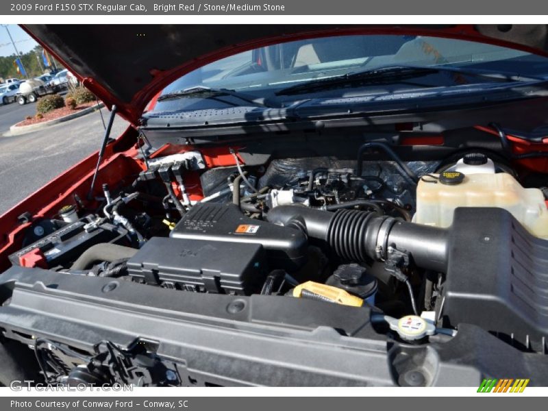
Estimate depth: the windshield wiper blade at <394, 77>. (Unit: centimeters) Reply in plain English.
It's about 175 cm away.

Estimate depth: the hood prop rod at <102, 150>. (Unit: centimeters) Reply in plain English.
It's about 203 cm away.

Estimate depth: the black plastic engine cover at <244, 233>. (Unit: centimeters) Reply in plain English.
It's about 152 cm away.

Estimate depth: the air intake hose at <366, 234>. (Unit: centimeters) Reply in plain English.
It's about 145 cm away.

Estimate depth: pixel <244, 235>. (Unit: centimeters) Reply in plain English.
It's about 151 cm away.

